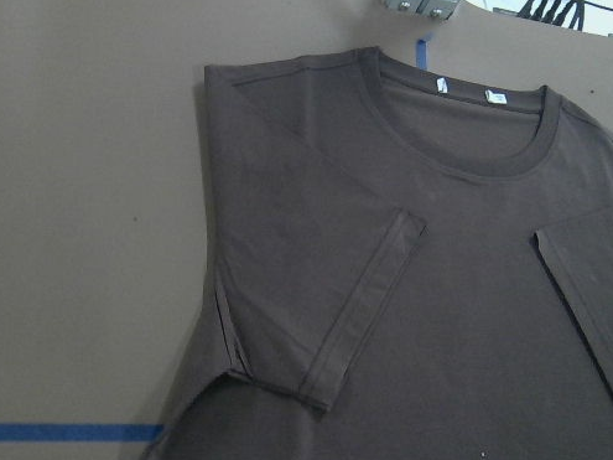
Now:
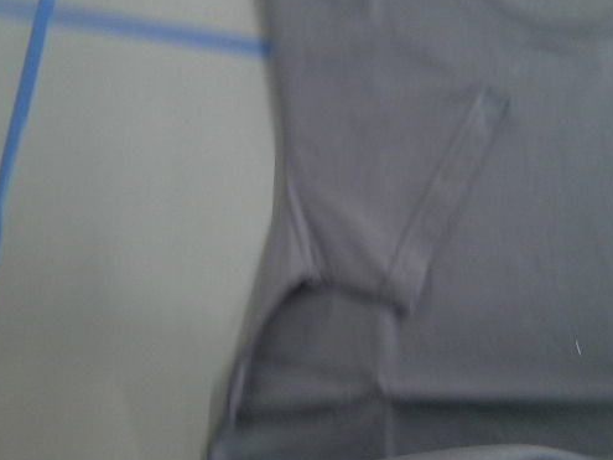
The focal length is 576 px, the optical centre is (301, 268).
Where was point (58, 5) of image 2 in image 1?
out of view
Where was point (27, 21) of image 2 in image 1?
out of view
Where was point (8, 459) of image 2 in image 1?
out of view
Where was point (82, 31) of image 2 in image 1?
out of view
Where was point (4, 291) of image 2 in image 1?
out of view
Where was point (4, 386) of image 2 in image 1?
out of view
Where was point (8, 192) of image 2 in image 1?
out of view
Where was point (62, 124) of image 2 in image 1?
out of view
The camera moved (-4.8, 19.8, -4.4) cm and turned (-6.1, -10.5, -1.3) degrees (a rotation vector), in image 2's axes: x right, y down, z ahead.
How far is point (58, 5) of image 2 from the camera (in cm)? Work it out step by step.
Same point in image 1: out of view, so can't triangulate
Depth ≈ 37.6 cm
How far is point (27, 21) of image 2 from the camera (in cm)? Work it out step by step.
Same point in image 1: out of view, so can't triangulate
Depth ≈ 37.1 cm
